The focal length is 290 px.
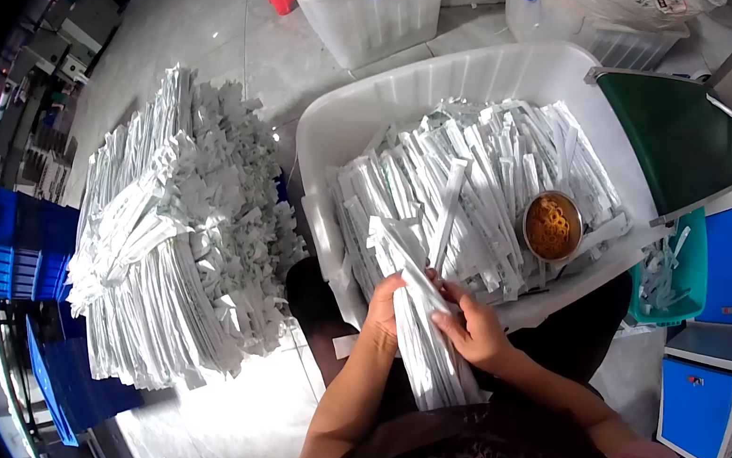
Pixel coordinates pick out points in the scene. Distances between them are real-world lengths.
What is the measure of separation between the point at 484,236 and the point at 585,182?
33.1cm

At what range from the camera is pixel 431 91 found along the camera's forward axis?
0.585m

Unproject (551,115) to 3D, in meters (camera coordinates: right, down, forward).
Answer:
(0.488, -0.315, 0.619)

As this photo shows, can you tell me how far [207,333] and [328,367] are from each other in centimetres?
20.2

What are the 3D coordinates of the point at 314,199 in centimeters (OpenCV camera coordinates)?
(-8.9, -5.0, 49.1)

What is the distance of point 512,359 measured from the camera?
0.269 meters

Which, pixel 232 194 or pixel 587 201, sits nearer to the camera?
pixel 232 194

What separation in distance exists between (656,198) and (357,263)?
1.975ft

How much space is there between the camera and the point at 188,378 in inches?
11.99

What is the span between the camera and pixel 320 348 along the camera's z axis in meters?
0.438

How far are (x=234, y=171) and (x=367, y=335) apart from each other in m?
0.348

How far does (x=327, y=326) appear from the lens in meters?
0.447

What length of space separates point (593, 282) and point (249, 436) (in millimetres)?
1225

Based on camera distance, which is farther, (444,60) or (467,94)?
(467,94)

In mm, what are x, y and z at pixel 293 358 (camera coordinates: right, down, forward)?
(-255, 426, 883)

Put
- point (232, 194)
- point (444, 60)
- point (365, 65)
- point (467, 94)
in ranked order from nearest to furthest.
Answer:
1. point (232, 194)
2. point (444, 60)
3. point (467, 94)
4. point (365, 65)

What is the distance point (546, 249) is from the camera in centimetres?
48.4

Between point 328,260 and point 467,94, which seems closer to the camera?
point 328,260

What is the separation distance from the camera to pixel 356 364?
1.171ft

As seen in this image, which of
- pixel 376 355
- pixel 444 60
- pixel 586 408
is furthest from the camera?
pixel 444 60

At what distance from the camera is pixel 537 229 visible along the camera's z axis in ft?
1.604

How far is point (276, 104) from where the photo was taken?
106.7 centimetres

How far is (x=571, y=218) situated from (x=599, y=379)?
2.147 feet
